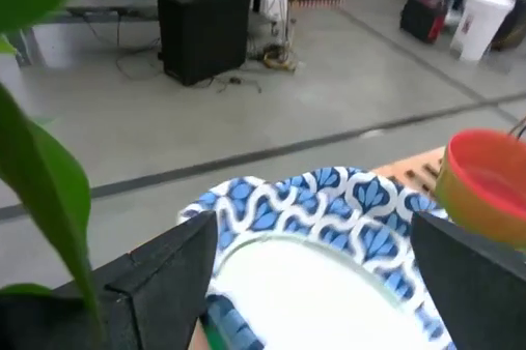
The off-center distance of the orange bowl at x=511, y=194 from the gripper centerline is 21.5 centimetres right.
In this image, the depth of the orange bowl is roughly 33.2 centimetres.
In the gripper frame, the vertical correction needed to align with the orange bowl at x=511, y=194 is 8.3 centimetres down.
